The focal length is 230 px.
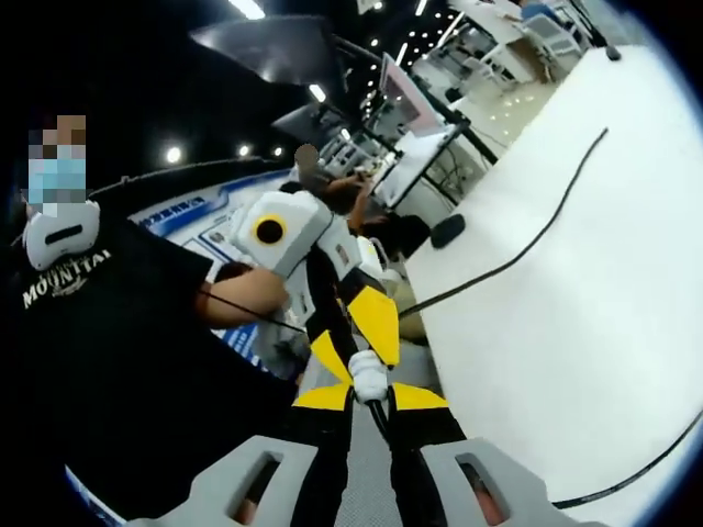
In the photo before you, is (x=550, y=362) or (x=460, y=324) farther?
(x=460, y=324)

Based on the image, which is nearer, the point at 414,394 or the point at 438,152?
the point at 414,394

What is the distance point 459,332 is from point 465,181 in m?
2.14

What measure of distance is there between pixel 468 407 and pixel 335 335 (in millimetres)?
202

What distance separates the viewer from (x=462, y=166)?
1938mm

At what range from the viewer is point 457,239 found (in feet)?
1.53

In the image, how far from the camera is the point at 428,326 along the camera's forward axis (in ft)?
1.27

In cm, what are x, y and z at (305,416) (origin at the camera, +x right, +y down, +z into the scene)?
(-2.0, 5.3, 7.2)

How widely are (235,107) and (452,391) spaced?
3.39 m

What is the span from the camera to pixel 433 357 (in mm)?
331

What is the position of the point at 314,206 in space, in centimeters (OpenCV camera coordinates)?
(-3.8, -5.4, 18.4)

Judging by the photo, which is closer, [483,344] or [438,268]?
[483,344]

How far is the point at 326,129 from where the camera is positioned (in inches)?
46.56

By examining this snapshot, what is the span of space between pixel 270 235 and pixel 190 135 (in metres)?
2.86

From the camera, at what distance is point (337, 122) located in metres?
1.20

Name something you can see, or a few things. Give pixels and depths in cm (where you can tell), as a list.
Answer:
- short black cable (379, 413)
- gland (368, 378): 11.1 cm

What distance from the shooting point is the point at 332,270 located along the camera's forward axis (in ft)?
0.60

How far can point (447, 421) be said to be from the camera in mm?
68
